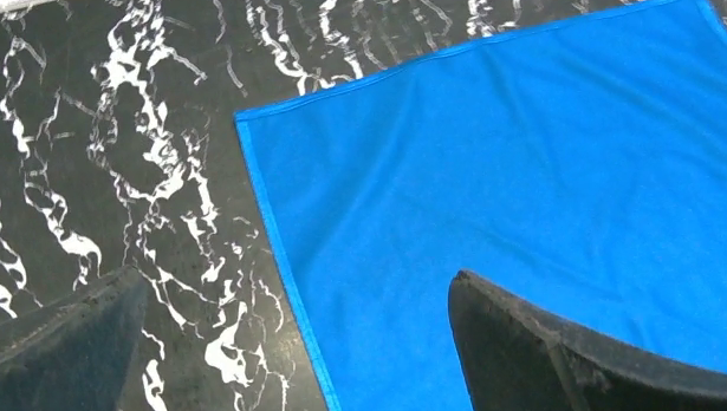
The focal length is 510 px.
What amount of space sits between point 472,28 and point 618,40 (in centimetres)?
13.9

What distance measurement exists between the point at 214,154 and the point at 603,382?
0.36m

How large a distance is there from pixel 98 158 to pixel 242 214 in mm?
124

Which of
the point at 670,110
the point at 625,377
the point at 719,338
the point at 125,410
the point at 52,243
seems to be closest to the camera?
the point at 625,377

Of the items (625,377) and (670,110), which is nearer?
(625,377)

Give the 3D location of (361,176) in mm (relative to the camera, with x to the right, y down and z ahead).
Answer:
(-3, -23, 416)

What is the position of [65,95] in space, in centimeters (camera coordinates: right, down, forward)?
(-24.5, -9.1, 39.5)

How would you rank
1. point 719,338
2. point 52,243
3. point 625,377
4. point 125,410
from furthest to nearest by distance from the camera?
point 719,338 → point 52,243 → point 125,410 → point 625,377

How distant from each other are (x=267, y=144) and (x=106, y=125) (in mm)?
131

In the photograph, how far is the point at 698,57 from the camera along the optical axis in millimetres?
513

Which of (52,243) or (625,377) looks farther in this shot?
(52,243)

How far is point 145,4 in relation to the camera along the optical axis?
0.44 metres

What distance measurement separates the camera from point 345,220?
40.1cm

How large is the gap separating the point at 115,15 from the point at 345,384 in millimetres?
365

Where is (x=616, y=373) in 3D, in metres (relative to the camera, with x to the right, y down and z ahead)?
(0.036, 0.024, 0.078)

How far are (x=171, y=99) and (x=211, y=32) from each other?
7.4cm

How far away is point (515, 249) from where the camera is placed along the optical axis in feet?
1.37

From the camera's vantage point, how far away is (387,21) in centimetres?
47.2

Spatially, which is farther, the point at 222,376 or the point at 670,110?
the point at 670,110

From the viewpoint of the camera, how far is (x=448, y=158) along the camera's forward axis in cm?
43.3

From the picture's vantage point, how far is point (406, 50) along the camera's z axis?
18.29 inches

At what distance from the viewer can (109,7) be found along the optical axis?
429 mm

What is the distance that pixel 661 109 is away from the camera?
19.07 inches
